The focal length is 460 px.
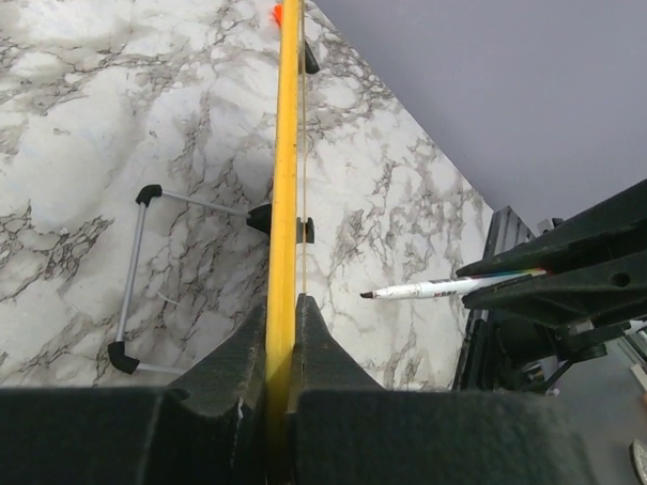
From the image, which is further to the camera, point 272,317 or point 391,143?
point 391,143

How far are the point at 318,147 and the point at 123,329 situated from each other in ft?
1.106

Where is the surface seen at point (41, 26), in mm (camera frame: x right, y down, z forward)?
(-243, -186, 389)

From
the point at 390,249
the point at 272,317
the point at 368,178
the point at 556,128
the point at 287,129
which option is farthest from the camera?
the point at 556,128

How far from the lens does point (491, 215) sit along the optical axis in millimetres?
815

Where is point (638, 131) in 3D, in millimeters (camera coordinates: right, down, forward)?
(472, -166, 704)

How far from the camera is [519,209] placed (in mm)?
846

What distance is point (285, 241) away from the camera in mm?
111

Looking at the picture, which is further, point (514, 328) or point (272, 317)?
point (514, 328)

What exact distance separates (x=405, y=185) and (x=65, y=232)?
465 millimetres

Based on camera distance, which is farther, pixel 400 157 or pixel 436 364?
pixel 400 157

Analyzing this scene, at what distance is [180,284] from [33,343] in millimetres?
112

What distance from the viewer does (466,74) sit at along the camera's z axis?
0.746 metres

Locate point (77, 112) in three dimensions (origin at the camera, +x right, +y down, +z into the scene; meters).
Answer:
(-0.203, -0.107, 0.375)

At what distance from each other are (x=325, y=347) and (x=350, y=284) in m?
0.402

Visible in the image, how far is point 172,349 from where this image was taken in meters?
0.339

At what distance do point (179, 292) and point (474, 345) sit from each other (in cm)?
38.3

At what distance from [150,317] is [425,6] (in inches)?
24.70

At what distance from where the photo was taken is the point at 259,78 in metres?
0.557

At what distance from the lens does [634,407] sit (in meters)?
0.834

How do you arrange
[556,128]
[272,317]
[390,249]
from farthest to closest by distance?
1. [556,128]
2. [390,249]
3. [272,317]

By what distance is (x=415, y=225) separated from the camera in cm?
63.7

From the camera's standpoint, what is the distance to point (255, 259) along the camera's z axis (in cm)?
42.9
